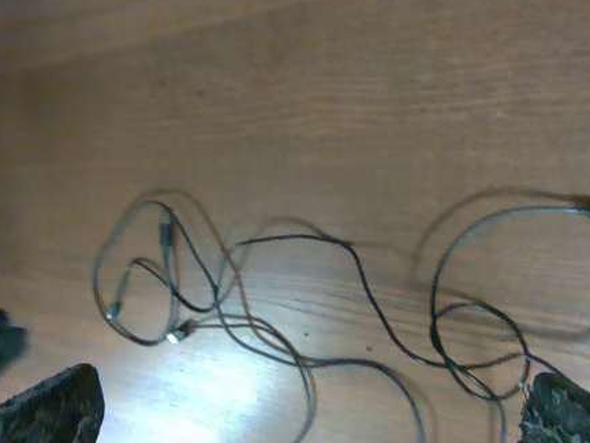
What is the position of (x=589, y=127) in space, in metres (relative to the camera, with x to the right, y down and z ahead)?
(0.190, -0.060, 0.275)

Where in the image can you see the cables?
(297, 235)

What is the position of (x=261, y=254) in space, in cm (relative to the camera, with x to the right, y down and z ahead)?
(-3.1, 3.2, 42.5)

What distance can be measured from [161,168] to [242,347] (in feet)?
0.672

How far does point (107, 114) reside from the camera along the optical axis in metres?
0.508

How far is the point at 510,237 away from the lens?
308 mm

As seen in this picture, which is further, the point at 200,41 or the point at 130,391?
the point at 130,391

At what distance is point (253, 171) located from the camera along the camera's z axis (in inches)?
16.36

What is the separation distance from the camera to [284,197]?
40.2 cm

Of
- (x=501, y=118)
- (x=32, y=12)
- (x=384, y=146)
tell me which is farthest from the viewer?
(x=32, y=12)

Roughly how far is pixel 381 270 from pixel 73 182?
0.404 meters

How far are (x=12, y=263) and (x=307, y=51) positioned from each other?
1.796ft

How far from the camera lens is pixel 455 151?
320 mm

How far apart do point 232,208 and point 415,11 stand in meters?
0.234

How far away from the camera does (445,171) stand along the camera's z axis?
32.6 cm

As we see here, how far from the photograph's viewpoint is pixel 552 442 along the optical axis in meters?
0.082

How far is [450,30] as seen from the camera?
1.018 ft

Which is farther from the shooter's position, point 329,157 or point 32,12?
point 32,12
